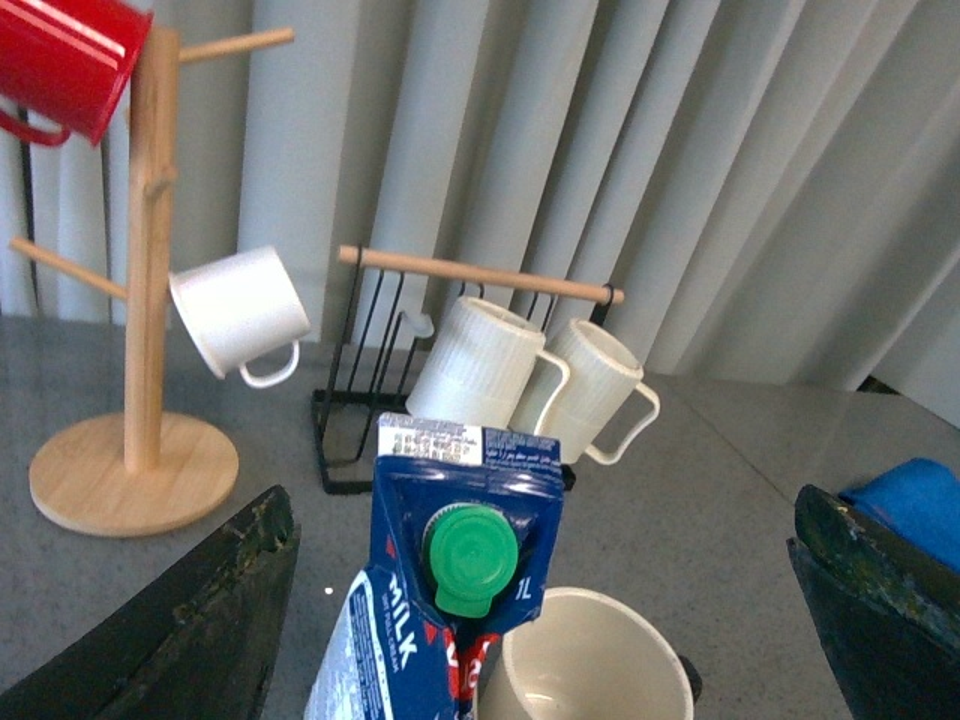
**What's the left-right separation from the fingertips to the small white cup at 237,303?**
left by 6.2 inches

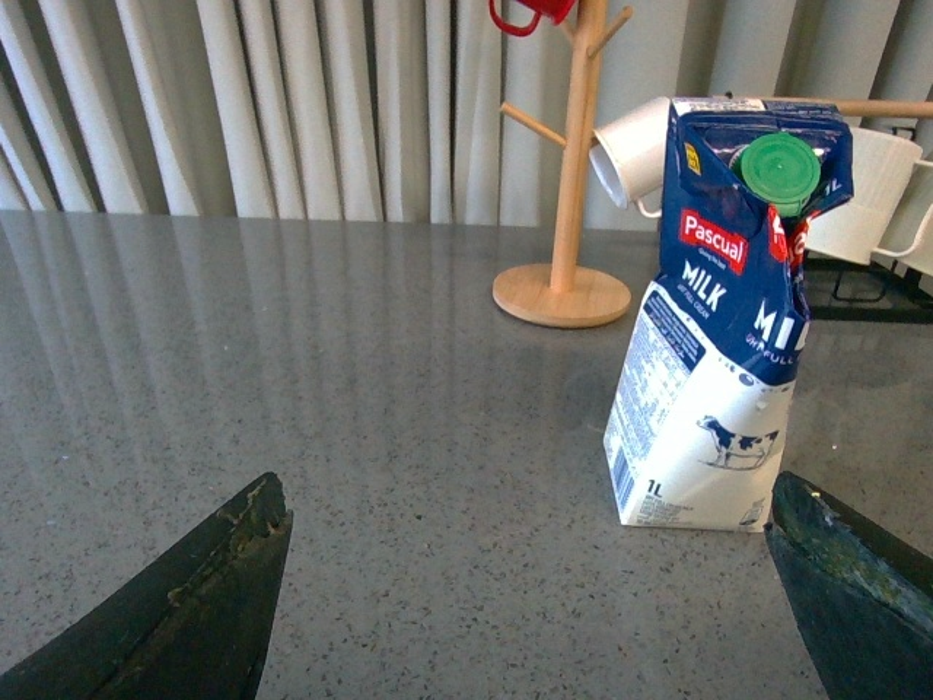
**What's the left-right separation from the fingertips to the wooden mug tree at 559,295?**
right by 3.0 inches

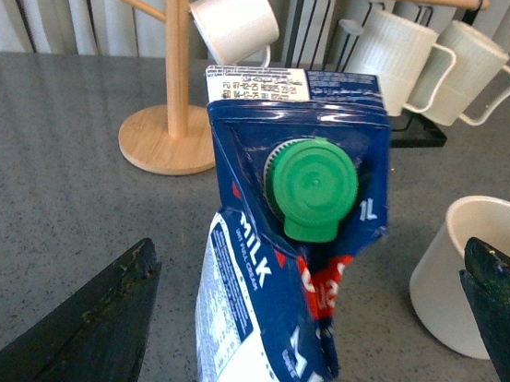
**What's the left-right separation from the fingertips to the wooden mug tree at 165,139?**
left by 4.9 inches

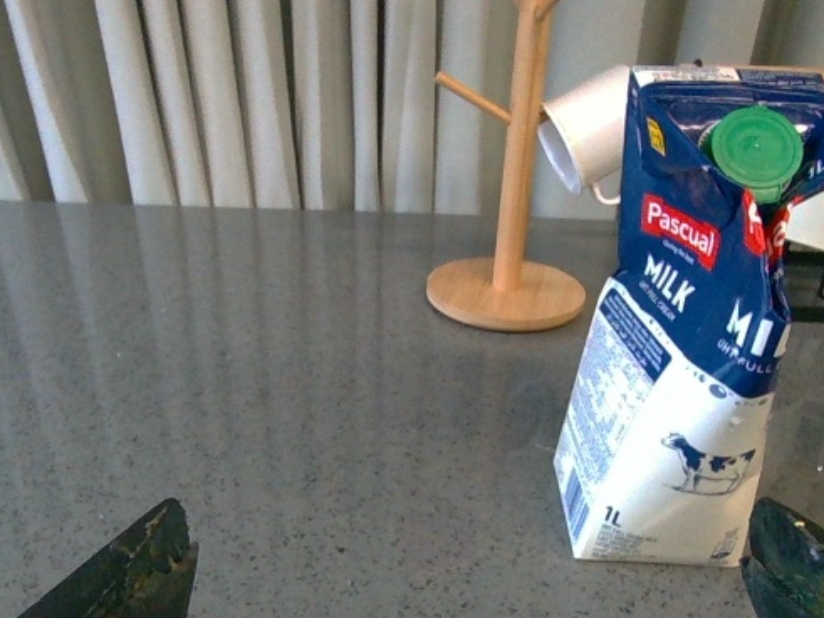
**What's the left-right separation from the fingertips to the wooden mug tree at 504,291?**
right by 3.0 inches

